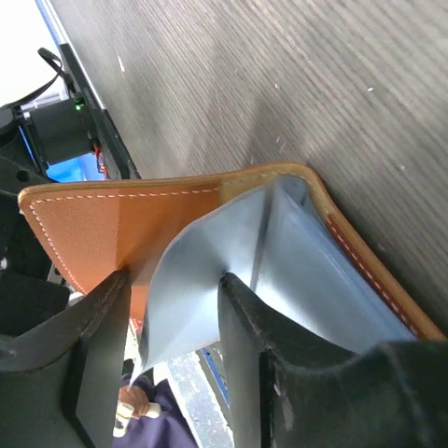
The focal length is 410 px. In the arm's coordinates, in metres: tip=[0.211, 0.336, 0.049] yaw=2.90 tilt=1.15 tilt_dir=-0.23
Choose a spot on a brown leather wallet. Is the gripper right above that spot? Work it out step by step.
Brown leather wallet: pixel (106, 223)
Where the gripper would land: (171, 277)
Gap right in the picture ≈ -0.010 m
Gap up in the picture ≈ 0.029 m
Picture right, in the arm's axes = (cos(yaw), sin(yaw)) = (cos(2.90), sin(2.90)) = (-0.971, 0.239)
Picture up, in the arm's axes = (-sin(yaw), cos(yaw)) = (-0.239, -0.971)
Move = gap right × picture right + gap up × picture up = -0.010 × (-0.971, 0.239) + 0.029 × (-0.239, -0.971) = (0.003, -0.031) m
Target = tip + move = (0.211, 0.336) + (0.003, -0.031) = (0.214, 0.305) m
Length of the move = √(0.003² + (-0.031)²) = 0.031 m
Lined up (within 0.02 m)? 0.031 ≥ 0.02, so no
